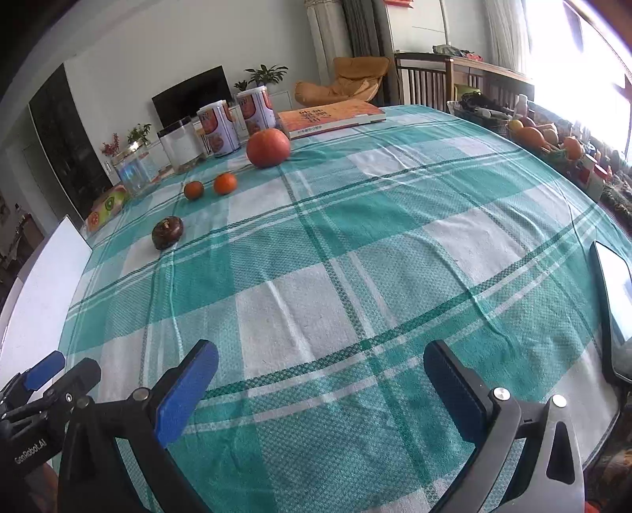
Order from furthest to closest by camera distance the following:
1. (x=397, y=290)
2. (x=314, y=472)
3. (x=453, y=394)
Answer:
(x=397, y=290), (x=314, y=472), (x=453, y=394)

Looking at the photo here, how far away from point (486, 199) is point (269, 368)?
0.266m

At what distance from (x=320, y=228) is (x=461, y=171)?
20.4cm

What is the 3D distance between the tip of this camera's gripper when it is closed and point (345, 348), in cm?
2.3

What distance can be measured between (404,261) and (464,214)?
0.092 meters

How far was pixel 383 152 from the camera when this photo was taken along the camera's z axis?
12.30 inches

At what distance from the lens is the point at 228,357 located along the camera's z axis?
0.152 m

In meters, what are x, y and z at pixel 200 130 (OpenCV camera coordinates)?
(-0.273, -0.322, 0.438)

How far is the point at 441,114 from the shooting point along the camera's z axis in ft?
1.460

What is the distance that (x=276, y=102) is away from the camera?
2.135 metres

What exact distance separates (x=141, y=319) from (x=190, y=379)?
0.163m

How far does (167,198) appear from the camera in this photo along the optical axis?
36.7 centimetres

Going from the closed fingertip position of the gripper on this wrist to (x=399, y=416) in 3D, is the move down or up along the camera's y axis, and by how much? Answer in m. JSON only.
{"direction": "down", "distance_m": 0.043}

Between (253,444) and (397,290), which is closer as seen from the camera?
(253,444)

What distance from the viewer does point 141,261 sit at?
0.255 meters

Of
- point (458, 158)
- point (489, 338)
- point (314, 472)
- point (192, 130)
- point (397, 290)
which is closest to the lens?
point (314, 472)

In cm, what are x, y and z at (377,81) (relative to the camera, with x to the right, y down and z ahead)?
(49.9, -164.9, 159.0)

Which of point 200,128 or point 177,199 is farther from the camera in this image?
point 200,128

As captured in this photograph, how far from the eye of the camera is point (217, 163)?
426mm

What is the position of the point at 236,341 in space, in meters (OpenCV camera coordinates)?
(-0.059, 0.049, 0.160)

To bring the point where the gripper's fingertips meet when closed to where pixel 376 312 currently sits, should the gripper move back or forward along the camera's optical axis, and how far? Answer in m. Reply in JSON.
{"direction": "forward", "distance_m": 0.027}

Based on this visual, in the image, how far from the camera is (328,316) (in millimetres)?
162

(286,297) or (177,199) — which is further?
(177,199)

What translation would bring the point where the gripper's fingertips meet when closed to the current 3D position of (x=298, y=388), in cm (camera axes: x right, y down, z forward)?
(-1.3, 3.3, 0.2)

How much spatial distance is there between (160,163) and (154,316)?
2.881 metres

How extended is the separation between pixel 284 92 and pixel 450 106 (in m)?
2.204

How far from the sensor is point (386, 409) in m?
0.114
